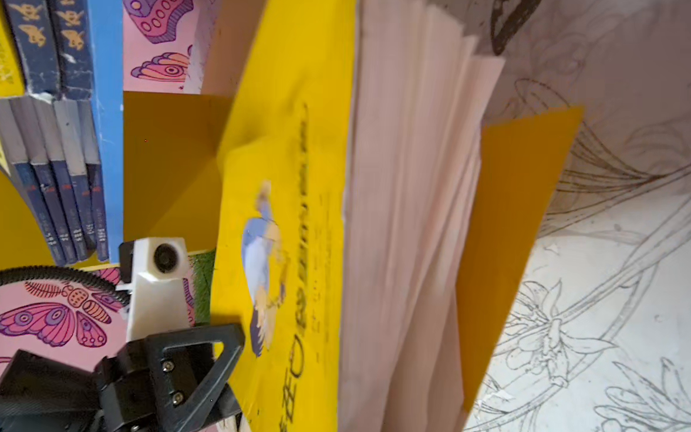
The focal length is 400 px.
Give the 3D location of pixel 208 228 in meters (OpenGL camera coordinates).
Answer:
(-0.161, -0.016, -0.469)

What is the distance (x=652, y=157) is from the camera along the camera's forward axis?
5.05 inches

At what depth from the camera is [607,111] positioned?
0.139 metres

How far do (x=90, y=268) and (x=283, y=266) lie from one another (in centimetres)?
32.4

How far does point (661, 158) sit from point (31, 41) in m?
0.239

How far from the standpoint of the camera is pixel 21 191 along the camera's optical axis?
0.273m

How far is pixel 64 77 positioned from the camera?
195 millimetres

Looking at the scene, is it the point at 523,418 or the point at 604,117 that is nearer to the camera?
the point at 604,117

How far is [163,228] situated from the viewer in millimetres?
446

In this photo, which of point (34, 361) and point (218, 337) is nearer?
point (218, 337)

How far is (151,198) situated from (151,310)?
19.1 cm

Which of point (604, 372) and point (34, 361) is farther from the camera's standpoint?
point (34, 361)

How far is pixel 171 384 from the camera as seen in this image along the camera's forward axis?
25.3 centimetres

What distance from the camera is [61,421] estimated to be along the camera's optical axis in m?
0.281

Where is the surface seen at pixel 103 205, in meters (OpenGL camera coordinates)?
(-0.189, 0.006, -0.314)

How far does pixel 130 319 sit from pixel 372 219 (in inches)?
10.89

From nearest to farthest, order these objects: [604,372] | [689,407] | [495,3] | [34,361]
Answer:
[689,407]
[604,372]
[495,3]
[34,361]

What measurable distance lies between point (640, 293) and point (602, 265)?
1.5cm

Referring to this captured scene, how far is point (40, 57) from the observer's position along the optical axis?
17.9 centimetres

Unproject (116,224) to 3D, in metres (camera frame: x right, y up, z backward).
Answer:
(-0.195, -0.008, -0.340)

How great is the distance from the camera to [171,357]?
0.855 ft

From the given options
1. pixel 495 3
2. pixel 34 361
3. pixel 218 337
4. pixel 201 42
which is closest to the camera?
pixel 495 3

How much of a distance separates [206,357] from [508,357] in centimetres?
20.9
